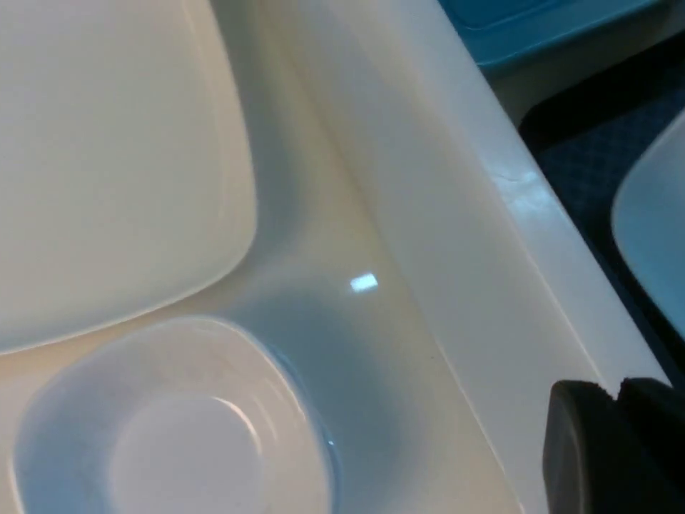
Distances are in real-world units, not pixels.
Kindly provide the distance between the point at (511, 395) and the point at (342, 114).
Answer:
15.5 centimetres
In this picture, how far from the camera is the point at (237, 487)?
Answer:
30.3 centimetres
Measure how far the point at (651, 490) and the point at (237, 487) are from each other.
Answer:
24.7 centimetres
